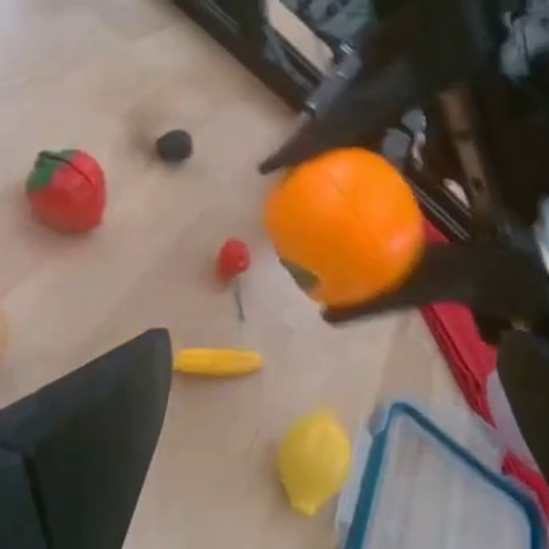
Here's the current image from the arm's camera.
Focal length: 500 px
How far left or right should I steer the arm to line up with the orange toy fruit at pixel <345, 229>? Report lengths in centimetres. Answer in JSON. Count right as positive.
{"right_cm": 1.0}
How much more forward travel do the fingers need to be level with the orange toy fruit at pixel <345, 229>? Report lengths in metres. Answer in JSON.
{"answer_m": 0.052}
